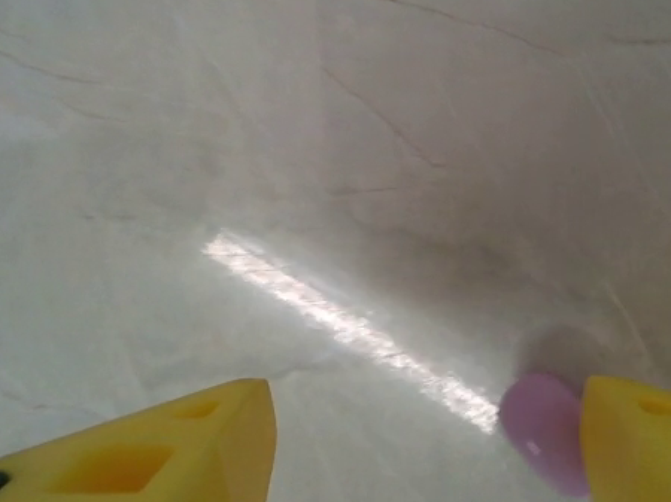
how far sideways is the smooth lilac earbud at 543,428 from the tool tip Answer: Looks like 2.1 cm right.
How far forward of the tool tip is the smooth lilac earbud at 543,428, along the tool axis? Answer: Close to 0.7 cm.
